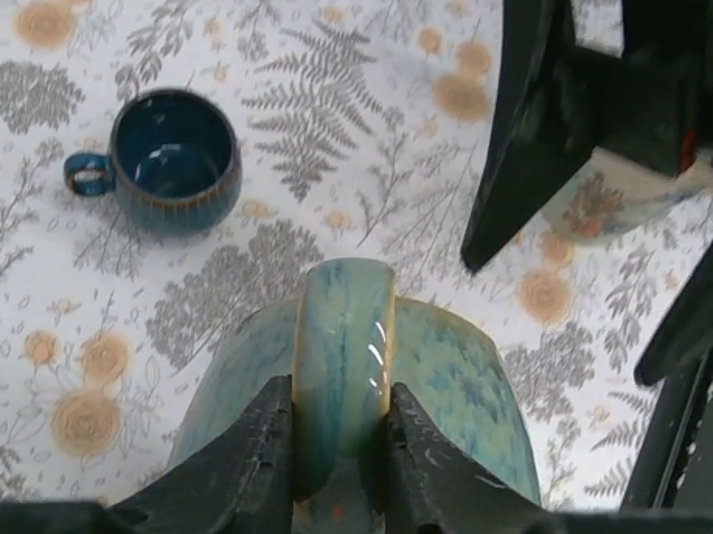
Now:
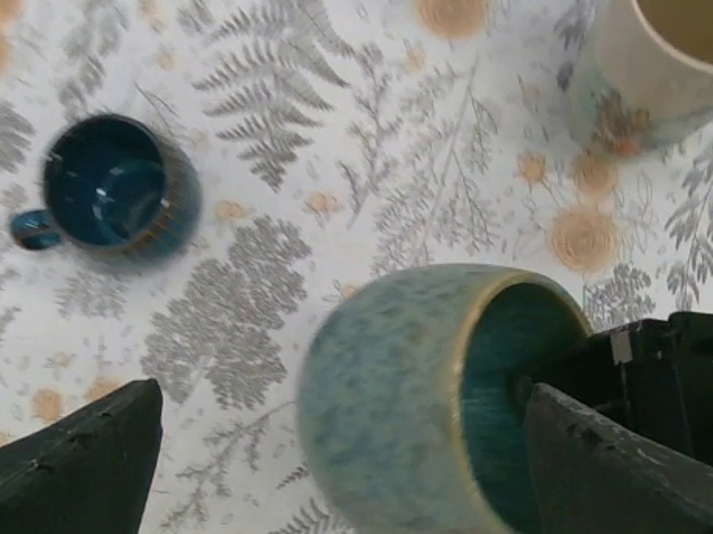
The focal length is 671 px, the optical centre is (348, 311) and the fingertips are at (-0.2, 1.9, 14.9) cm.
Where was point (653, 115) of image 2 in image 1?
[625, 196]
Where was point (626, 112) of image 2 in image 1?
[604, 192]
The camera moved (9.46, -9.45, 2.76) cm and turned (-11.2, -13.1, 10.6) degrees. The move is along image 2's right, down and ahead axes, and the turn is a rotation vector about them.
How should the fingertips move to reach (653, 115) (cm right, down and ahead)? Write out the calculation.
Match in image 1: (625, 196)
Lens distortion: small
Corrected for the turn = (625, 196) rotated by (11.2, 13.1, -10.6) degrees = (808, -49)
Disparity in y = -49 - 115 = -164 px
Pixels from centre = -49 - 311 = -360 px
Depth = (focal length · move down - pixels from centre · move ahead) / disparity = (671 · (-9.45) - (-360) · 2.76) / (-164) = (-6340.95 - (-993.6)) / (-164) = -5347.35 / (-164) = 32.6 cm
Right of the camera ≈ 15.0 cm
Down from the camera ≈ -9.6 cm
Offset = (right, down, depth) - fingertips = (15.0, -9.6, 32.6) - (-0.2, 1.9, 14.9) = (15.2, -11.5, 17.7) cm
Between the fingers? no
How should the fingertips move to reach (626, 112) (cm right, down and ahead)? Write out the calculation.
Match in image 1: (604, 192)
Lens distortion: small
Corrected for the turn = (604, 192) rotated by (11.2, 13.1, -10.6) degrees = (779, -47)
Disparity in y = -47 - 112 = -159 px
Pixels from centre = -47 - 311 = -358 px
Depth = (focal length · move down - pixels from centre · move ahead) / disparity = (671 · (-9.45) - (-358) · 2.76) / (-159) = (-6340.95 - (-988.08)) / (-159) = -5352.87 / (-159) = 33.7 cm
Right of the camera ≈ 14.1 cm
Down from the camera ≈ -10.1 cm
Offset = (right, down, depth) - fingertips = (14.1, -10.1, 33.7) - (-0.2, 1.9, 14.9) = (14.3, -12.0, 18.8) cm
Between the fingers? no
